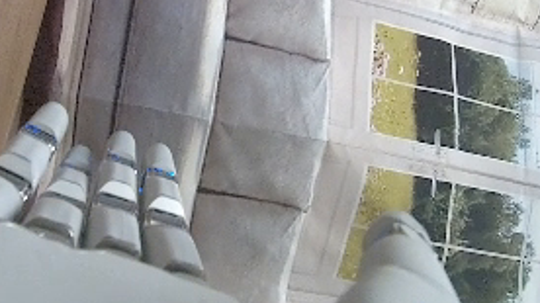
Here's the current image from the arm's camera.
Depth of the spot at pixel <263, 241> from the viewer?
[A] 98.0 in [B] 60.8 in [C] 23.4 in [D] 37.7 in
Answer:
C
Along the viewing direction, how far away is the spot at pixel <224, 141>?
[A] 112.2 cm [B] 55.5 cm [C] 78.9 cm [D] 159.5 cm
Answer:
B
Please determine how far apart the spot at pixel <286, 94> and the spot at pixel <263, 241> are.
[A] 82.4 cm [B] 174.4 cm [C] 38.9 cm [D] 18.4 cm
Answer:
D
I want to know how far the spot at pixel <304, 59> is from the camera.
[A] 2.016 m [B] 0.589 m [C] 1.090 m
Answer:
B
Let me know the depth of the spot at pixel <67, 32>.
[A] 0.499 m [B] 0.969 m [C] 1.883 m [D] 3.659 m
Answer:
A
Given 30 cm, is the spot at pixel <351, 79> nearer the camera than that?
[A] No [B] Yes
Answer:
A
